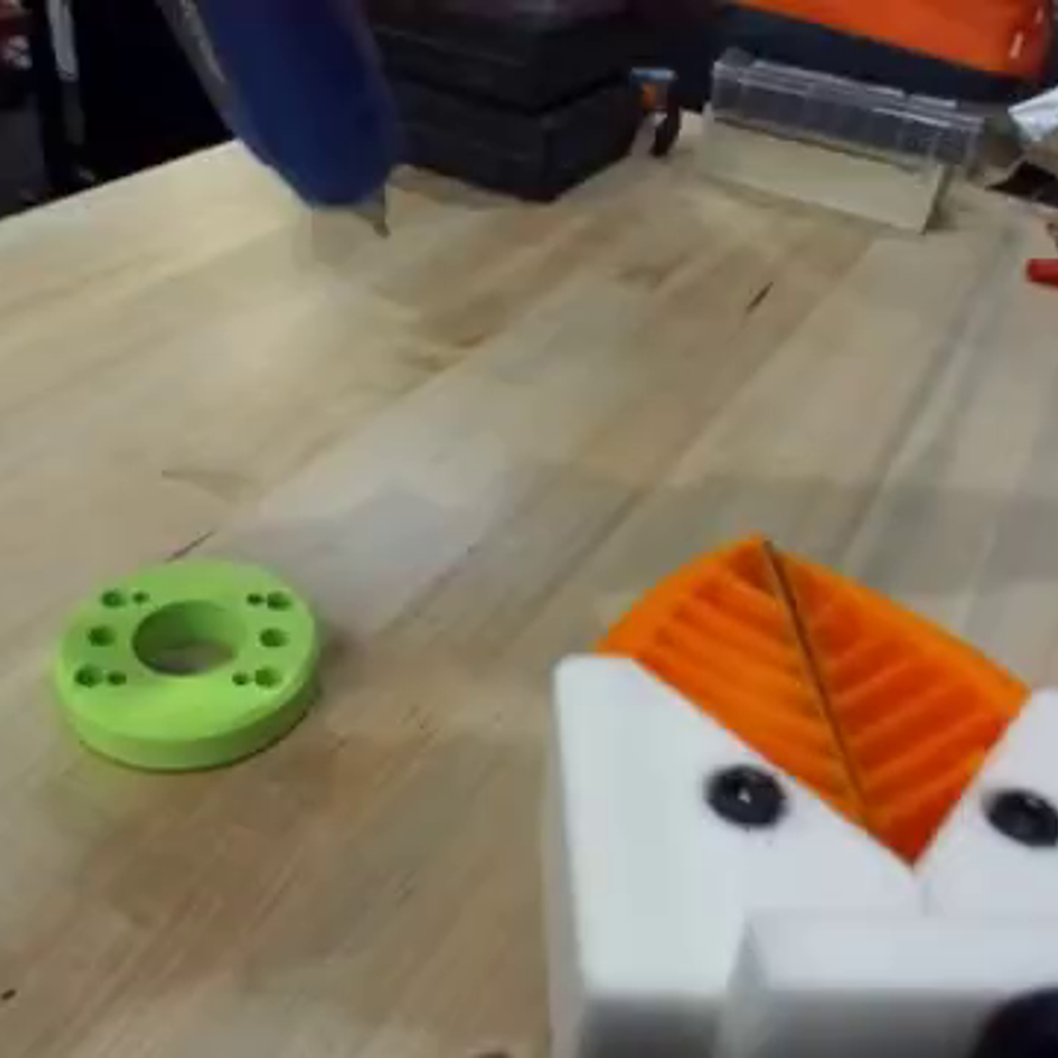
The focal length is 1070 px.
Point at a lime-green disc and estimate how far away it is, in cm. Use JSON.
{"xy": [192, 642], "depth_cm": 39.3}
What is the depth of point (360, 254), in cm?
68.0
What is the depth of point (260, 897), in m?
0.32
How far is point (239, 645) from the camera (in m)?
0.39
